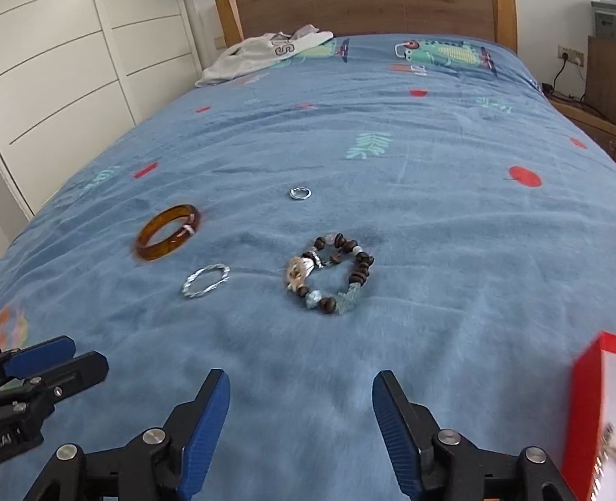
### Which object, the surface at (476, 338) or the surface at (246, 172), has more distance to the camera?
surface at (246, 172)

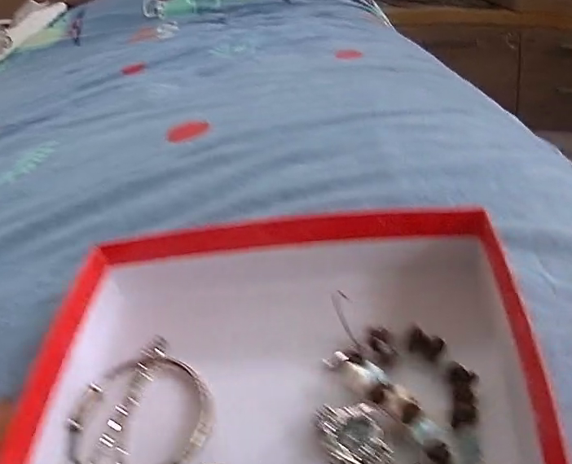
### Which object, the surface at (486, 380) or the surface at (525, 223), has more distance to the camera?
surface at (525, 223)

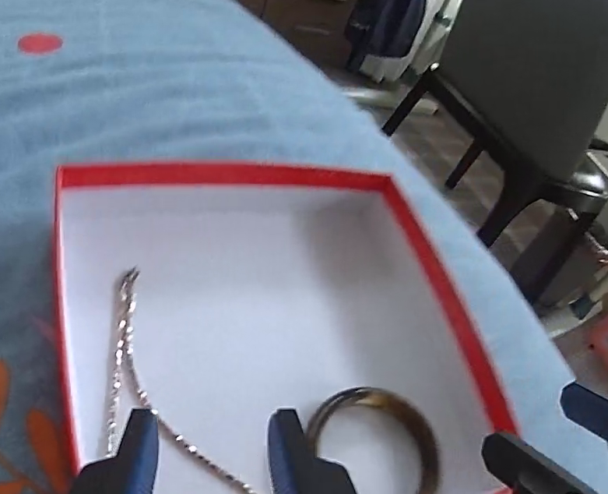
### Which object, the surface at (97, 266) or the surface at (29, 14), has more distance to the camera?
surface at (29, 14)

